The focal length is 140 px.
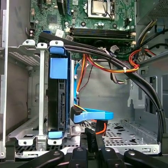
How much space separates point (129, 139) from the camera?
0.709 feet

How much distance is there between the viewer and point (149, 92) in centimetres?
22.0

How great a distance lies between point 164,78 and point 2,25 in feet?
0.78

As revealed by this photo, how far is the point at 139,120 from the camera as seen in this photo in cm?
30.5

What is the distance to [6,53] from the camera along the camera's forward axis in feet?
0.53

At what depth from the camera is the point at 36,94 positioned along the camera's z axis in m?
0.32

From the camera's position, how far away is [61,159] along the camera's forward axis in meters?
0.10

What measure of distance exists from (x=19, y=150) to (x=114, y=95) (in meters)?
0.24

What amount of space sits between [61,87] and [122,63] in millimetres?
132

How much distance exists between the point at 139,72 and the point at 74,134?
0.20 meters

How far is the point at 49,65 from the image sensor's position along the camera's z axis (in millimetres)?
175

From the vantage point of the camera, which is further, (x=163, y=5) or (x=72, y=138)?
(x=163, y=5)

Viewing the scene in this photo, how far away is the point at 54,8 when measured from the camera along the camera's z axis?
12.49 inches

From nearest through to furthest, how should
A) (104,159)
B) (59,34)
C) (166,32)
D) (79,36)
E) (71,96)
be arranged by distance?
1. (104,159)
2. (71,96)
3. (59,34)
4. (79,36)
5. (166,32)

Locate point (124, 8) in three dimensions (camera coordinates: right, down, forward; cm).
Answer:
(9.8, -18.3, 33.2)

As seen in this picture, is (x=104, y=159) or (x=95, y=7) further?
(x=95, y=7)

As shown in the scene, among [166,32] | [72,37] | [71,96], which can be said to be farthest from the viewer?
[166,32]

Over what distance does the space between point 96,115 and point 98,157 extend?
44 mm

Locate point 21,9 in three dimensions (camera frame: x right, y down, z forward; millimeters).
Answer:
(-118, -141, 263)

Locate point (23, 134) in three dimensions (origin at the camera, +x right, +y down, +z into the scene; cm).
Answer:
(-8.1, 6.7, 18.4)

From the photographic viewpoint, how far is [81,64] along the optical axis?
26.9 centimetres

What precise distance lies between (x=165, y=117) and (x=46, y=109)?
7.19 inches

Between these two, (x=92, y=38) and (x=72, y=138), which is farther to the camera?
(x=92, y=38)
